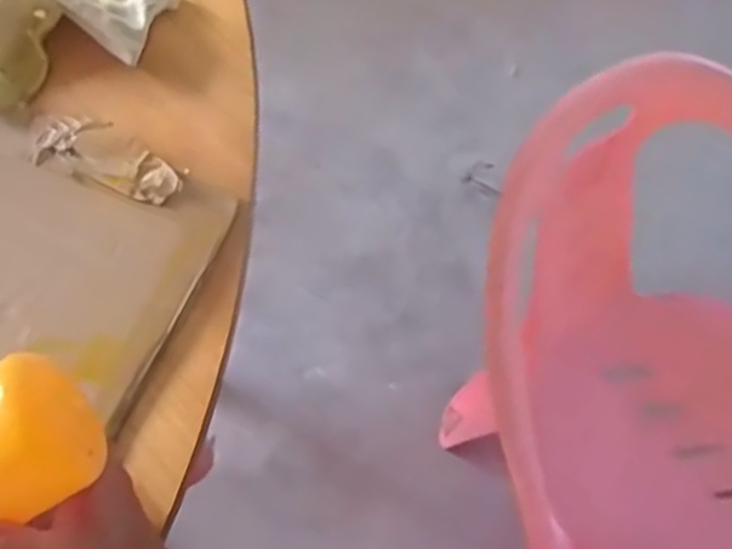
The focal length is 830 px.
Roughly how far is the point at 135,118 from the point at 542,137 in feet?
1.22

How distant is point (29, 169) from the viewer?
0.44 m

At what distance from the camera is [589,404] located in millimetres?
916

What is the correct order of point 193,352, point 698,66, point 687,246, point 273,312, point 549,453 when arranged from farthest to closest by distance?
point 687,246, point 273,312, point 549,453, point 698,66, point 193,352

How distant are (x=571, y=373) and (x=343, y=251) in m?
0.44

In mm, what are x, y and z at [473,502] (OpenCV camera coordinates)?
(133, 291, 1093)

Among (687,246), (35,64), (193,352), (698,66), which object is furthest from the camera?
(687,246)

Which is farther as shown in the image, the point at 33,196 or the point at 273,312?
the point at 273,312

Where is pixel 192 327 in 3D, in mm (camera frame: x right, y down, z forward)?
(-91, 28, 423)

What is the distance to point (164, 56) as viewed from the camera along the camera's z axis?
49.2cm

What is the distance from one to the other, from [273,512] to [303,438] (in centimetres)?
10.6

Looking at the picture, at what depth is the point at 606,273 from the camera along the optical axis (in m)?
0.92

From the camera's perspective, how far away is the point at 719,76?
0.78 metres

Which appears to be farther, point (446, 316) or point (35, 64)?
point (446, 316)

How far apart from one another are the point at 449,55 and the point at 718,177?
454mm

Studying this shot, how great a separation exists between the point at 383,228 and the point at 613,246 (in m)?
0.43

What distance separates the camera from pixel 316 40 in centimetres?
136.3

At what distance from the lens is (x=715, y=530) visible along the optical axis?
885 mm

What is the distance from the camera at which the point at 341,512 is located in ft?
3.64

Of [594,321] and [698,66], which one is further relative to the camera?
[594,321]

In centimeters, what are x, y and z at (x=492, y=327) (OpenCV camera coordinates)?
(10.4, 4.5, 72.0)

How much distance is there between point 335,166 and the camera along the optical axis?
4.269 feet
